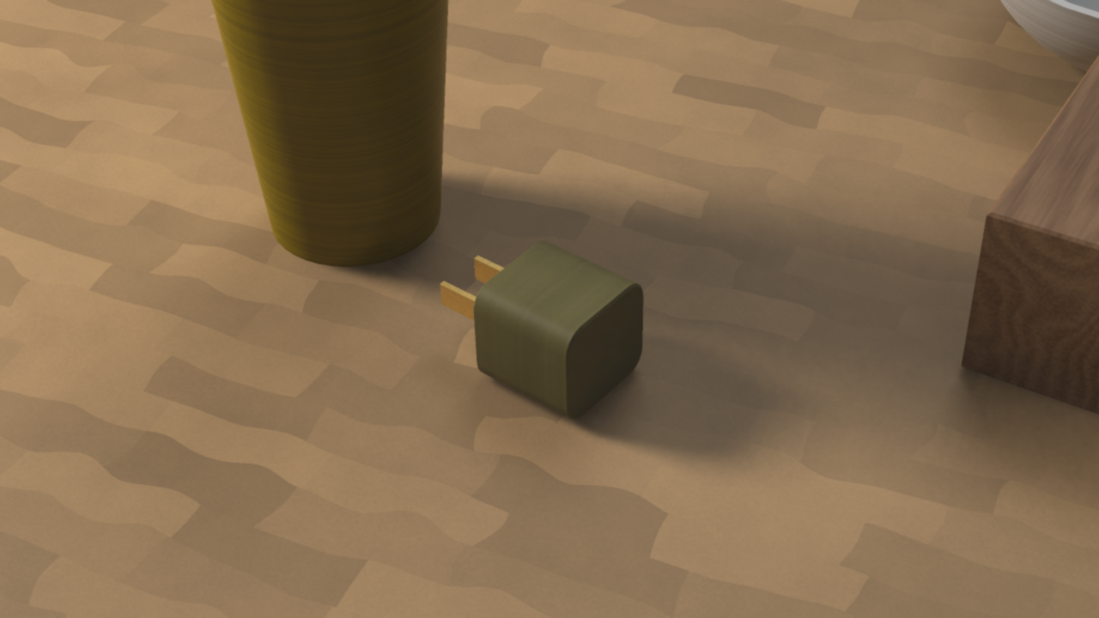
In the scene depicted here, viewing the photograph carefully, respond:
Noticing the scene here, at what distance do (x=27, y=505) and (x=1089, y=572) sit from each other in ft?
0.762

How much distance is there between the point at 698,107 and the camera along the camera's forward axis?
1.692 feet

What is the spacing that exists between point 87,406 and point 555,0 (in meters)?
0.221

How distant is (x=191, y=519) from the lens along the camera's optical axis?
0.390m

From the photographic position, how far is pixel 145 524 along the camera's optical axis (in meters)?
0.389

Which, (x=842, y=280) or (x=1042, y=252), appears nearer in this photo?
(x=1042, y=252)

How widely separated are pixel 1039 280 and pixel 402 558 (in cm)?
15.5

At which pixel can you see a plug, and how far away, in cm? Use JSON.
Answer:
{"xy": [554, 326], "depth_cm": 39.8}

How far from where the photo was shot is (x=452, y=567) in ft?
1.239

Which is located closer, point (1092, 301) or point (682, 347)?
point (1092, 301)

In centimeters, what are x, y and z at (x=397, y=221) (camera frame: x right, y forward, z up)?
(-3.9, 45.4, 2.3)

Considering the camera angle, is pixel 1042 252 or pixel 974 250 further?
pixel 974 250

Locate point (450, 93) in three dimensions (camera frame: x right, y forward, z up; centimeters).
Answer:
(-2.9, 52.4, 6.4)

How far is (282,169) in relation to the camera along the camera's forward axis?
0.442m

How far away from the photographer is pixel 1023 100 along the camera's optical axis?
51.5 centimetres

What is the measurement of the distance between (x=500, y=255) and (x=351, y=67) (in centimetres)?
7.2

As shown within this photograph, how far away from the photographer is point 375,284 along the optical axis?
45.4cm

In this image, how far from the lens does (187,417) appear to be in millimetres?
416
